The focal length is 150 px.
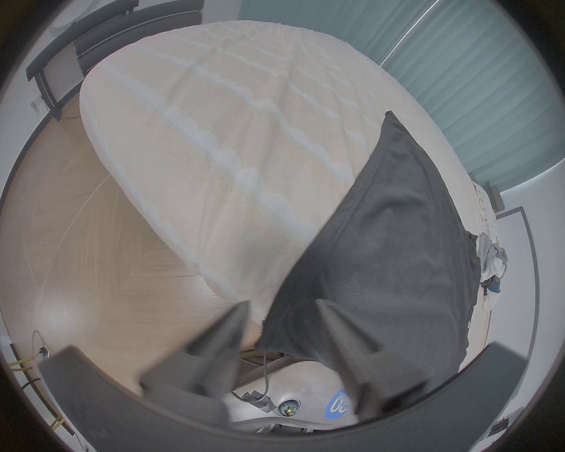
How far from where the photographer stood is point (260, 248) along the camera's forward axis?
10.3 centimetres

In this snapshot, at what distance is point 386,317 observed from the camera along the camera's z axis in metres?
0.120

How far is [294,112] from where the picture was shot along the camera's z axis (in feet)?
0.483

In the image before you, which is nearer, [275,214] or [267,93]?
[275,214]

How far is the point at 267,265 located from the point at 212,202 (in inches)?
2.27

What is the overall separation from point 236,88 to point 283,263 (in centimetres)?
19.0

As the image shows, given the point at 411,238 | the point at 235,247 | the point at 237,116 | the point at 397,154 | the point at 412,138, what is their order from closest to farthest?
the point at 235,247
the point at 237,116
the point at 411,238
the point at 397,154
the point at 412,138

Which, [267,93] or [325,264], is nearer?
[325,264]

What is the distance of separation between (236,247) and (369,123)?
0.865ft

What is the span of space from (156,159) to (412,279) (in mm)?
285

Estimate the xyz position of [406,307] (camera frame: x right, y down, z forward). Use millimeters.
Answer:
(144, 93, 132)

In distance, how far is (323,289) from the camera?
0.366 ft

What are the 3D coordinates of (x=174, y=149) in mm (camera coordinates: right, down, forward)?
(-85, -61, 98)

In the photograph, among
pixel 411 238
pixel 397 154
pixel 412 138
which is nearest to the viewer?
pixel 411 238

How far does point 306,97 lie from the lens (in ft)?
0.536

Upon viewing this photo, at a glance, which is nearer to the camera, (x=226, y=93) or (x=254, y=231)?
(x=254, y=231)

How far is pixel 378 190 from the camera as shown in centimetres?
14.8

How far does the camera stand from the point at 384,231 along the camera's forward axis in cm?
14.0

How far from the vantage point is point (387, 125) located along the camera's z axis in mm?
211

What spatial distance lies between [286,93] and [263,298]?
221 millimetres

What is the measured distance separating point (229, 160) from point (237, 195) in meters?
0.030

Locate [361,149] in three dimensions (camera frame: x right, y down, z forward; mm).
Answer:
(100, -95, 165)

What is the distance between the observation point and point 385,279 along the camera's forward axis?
0.418 ft
